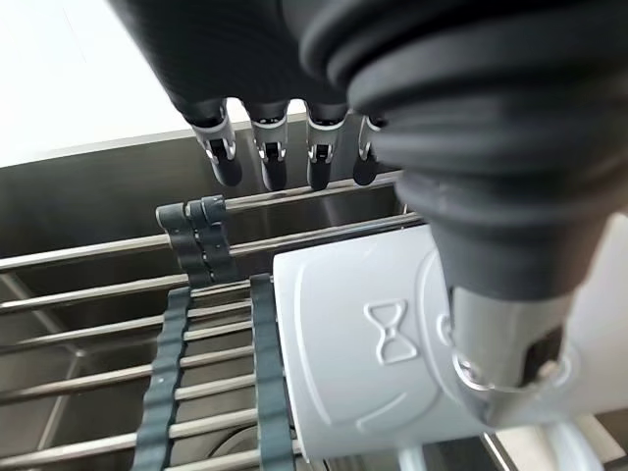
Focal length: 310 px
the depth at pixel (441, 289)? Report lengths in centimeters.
9.6 centimeters

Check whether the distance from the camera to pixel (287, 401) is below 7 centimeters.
no

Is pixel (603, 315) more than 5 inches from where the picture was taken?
no

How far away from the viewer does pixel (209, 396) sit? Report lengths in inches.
5.8 inches

